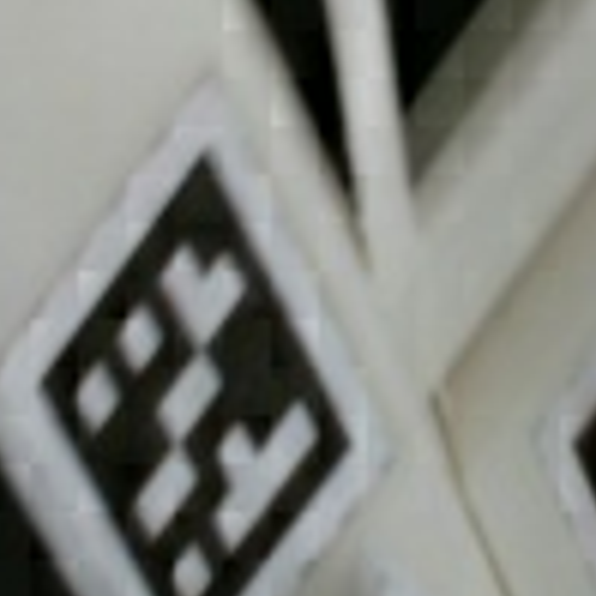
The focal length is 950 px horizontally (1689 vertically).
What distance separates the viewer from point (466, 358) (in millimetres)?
105

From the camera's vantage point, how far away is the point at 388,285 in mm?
103

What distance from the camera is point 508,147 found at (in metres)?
0.103

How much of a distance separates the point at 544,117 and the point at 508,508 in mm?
24

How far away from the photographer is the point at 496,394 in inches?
4.05

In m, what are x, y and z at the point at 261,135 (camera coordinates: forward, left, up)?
(0.097, 0.004, 0.009)

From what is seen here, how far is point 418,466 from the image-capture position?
102mm

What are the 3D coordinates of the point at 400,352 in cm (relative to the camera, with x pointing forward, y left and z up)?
(10.3, -1.1, -0.3)

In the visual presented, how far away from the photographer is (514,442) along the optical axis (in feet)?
0.334

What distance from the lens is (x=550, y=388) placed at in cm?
10.1

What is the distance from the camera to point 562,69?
0.102m

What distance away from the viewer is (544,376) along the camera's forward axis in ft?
0.332

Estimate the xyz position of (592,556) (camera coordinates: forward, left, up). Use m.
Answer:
(0.102, -0.033, -0.016)
